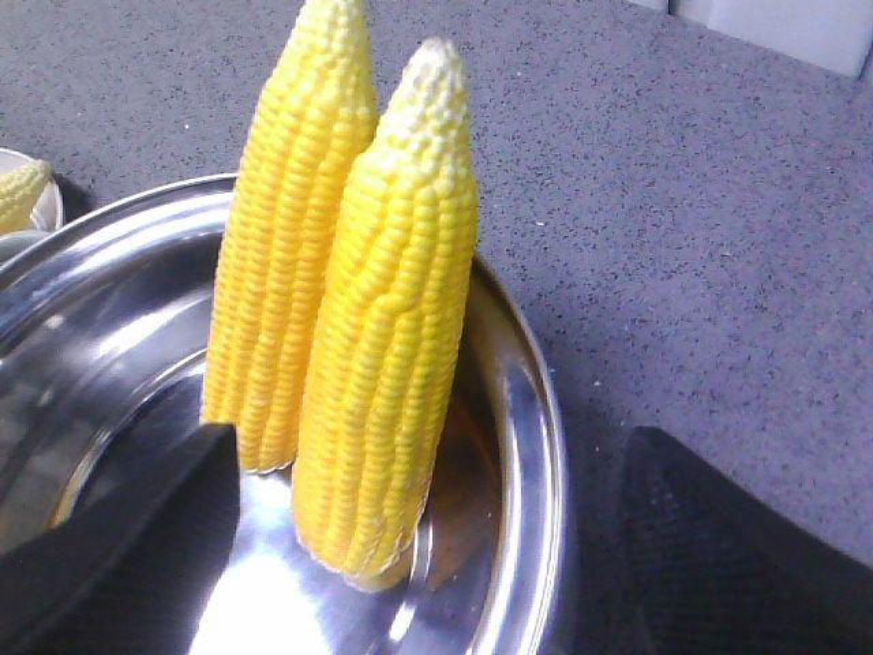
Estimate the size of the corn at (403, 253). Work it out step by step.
Actual span: about 17.3 cm
Edges: (342, 571), (444, 41)
Apparent span = sqrt((444 - 342)^2 + (571 - 41)^2) = 540 px
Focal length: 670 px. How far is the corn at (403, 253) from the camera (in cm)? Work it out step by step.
Depth = focal length * actual span / apparent span = 670 * 17.3 / 540 = 21.5 cm
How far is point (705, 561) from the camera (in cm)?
8.9
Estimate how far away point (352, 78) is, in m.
0.199
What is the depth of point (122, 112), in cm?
52.3
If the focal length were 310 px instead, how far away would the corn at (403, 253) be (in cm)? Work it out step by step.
Depth = focal length * actual span / apparent span = 310 * 17.3 / 540 = 9.9 cm
